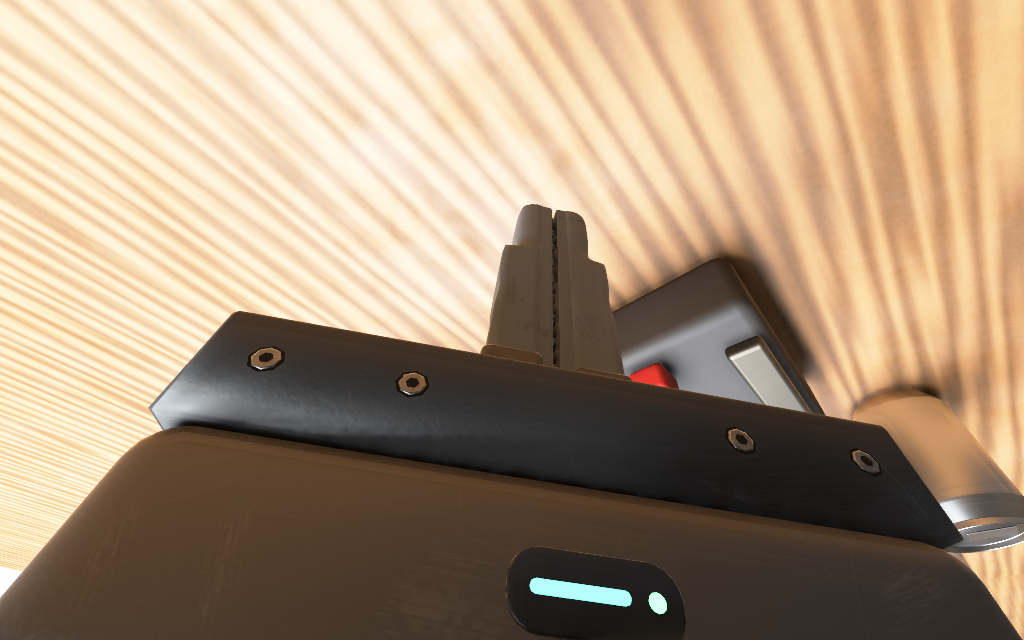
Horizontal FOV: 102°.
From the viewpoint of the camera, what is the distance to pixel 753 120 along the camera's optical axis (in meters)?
0.197

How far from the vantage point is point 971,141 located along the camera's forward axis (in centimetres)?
19.9

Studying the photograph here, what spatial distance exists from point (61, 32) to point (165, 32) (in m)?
0.048

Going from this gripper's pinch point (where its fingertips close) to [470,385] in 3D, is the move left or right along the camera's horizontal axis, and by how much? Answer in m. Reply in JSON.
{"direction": "left", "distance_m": 0.019}

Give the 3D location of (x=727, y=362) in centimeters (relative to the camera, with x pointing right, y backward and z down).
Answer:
(12.4, -24.3, 2.5)

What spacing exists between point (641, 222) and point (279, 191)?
20.5 cm

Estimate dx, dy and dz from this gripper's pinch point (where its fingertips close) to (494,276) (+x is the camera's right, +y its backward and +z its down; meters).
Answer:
(-0.024, -0.120, 0.003)

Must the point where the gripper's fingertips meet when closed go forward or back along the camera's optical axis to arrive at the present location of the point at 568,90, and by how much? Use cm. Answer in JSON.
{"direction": "forward", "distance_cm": 4.4}

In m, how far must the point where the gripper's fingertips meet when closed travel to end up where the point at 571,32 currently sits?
0.096

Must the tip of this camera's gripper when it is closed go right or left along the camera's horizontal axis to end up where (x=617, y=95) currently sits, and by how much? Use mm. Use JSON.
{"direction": "right", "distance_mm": 36}

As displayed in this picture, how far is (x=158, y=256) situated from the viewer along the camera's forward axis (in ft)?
0.896

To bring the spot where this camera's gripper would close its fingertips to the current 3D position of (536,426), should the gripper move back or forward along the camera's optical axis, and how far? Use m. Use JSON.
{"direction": "back", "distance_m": 0.090}

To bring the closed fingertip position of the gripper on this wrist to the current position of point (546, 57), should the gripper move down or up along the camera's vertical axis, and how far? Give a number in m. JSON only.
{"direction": "up", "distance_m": 0.084}

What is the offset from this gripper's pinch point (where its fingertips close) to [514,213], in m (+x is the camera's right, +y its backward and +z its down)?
(-0.011, -0.089, -0.029)

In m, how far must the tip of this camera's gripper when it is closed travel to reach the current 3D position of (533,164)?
0.085

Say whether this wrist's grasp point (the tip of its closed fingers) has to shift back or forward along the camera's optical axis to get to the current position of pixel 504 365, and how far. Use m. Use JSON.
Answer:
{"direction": "back", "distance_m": 0.082}

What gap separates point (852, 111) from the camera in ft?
0.632

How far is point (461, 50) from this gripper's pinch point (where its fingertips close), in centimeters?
10.1

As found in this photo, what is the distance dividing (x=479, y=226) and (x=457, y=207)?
17mm

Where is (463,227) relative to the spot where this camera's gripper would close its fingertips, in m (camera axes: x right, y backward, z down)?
(-0.041, -0.097, -0.023)
